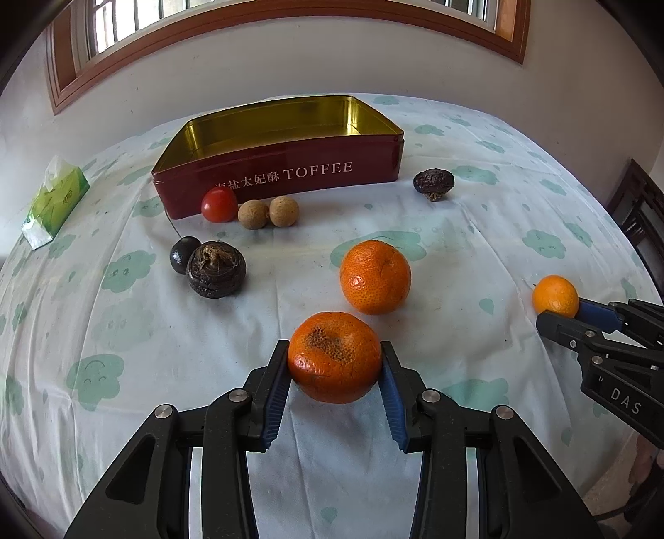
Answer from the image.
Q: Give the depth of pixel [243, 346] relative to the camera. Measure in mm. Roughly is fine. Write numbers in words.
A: one hundred thirty-four millimetres
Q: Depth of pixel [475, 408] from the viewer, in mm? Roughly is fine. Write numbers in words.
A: one hundred twelve millimetres
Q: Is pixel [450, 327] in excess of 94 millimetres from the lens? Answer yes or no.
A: yes
